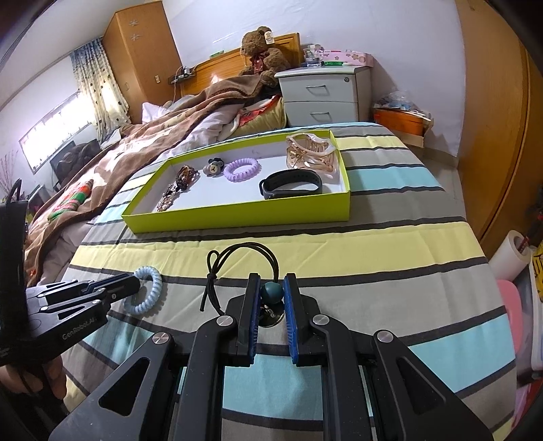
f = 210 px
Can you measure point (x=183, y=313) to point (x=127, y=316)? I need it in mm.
The distance from point (x=183, y=313) to point (x=127, y=316) is 71 millimeters.
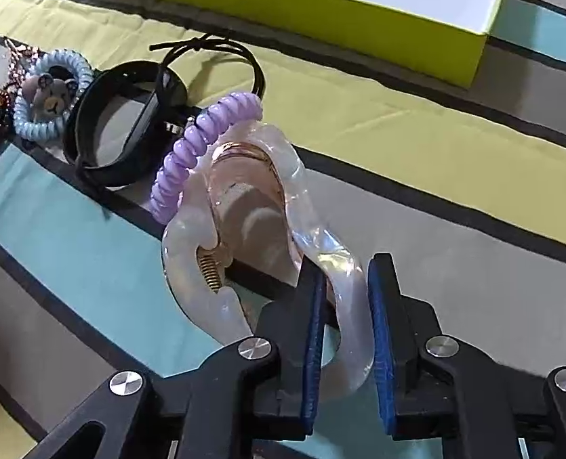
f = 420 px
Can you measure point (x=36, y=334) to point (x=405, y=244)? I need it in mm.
The distance from point (x=36, y=334) to point (x=405, y=244) is 153 millimeters.
